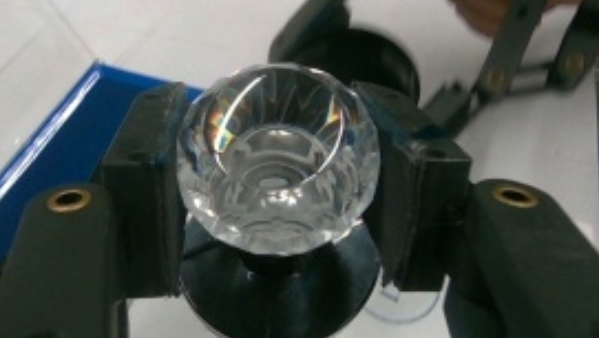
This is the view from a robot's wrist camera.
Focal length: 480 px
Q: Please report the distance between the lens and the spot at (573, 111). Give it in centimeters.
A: 27.9 centimeters
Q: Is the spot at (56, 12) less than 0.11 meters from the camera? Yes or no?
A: no
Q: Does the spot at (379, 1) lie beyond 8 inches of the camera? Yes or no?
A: yes
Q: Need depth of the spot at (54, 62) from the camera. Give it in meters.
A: 0.296 meters
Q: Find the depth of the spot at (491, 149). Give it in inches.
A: 10.3 inches
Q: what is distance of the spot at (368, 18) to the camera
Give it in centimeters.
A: 32.4 centimeters
